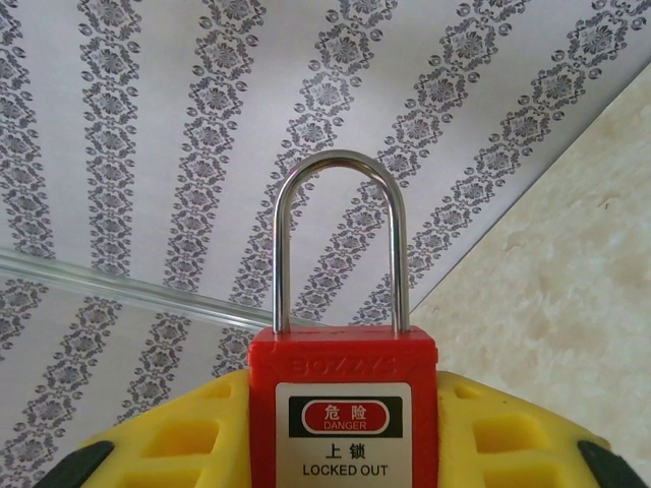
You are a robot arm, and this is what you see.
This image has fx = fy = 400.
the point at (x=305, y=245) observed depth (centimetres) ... 72.4
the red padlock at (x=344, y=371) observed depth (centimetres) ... 8.0
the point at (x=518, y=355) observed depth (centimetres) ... 54.0
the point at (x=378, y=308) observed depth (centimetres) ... 85.3
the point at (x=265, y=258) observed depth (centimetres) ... 75.1
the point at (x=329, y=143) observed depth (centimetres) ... 57.5
